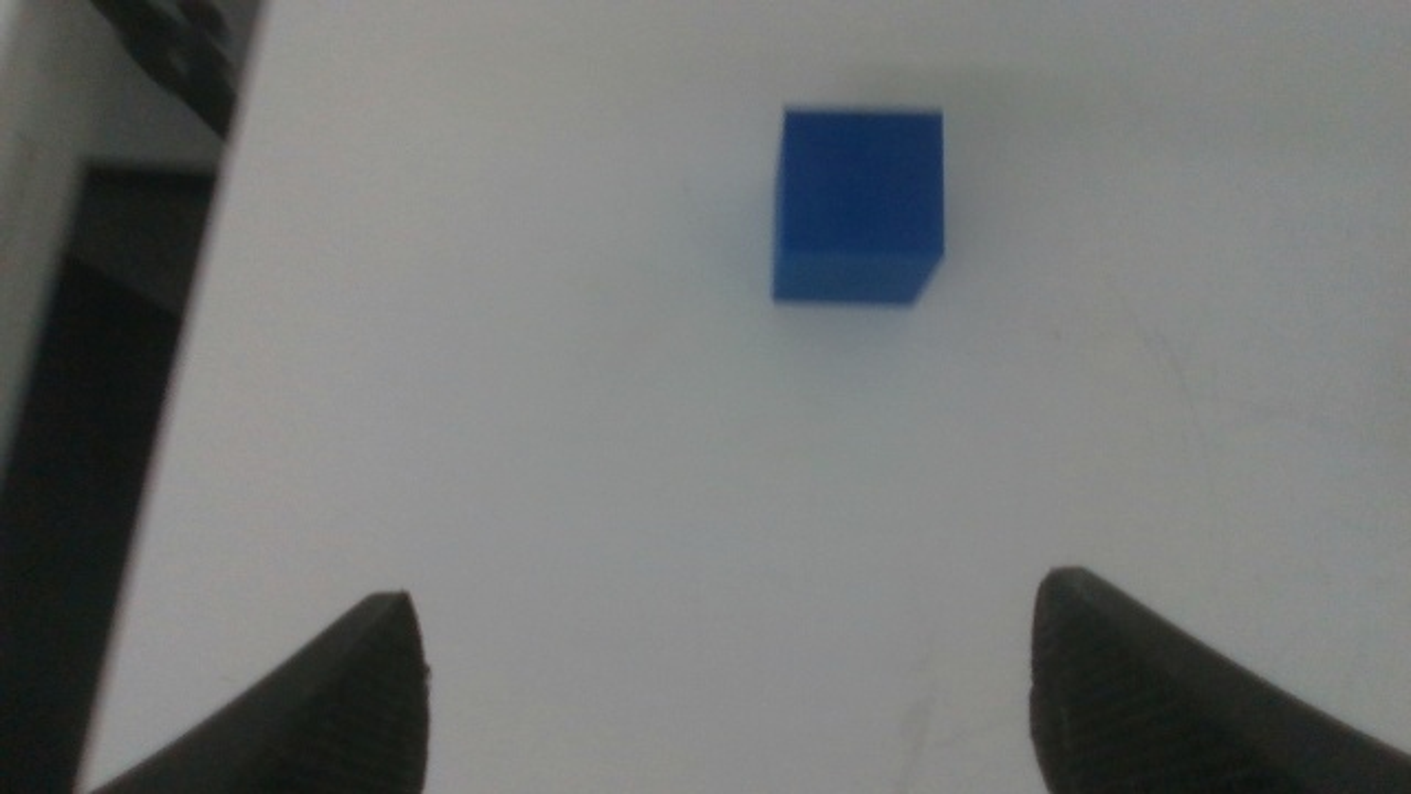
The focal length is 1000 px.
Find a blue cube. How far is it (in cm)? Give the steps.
Position in the image: (858, 204)
Opposite edges: (857, 302), (861, 110)
Size in pixels = √((861 − 857)² + (302 − 110)²) = 192 px
Real size ≈ 6.3 cm
Depth = focal length × real size ÷ size in pixels = 1000 × 6.3 ÷ 192 = 32.8 cm
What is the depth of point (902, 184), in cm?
30.1
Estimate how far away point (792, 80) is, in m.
0.371
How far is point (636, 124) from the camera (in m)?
0.369
